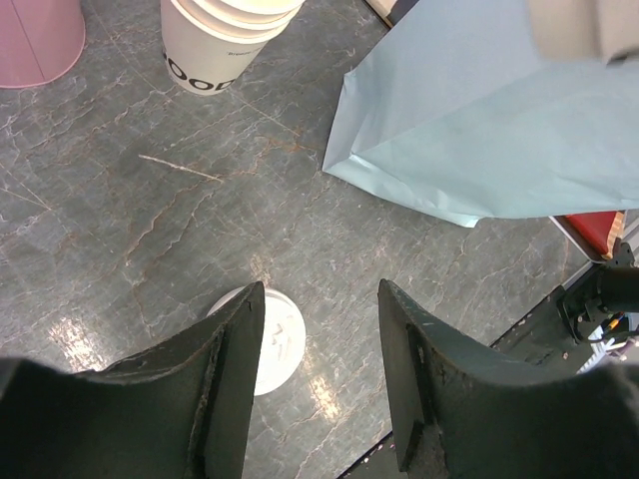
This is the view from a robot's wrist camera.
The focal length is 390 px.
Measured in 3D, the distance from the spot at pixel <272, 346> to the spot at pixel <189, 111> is 21.2 cm.
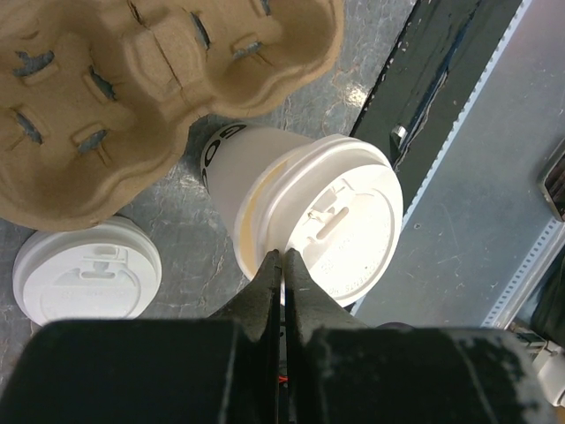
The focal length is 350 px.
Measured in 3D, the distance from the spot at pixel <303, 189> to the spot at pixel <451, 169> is 30.4 cm.
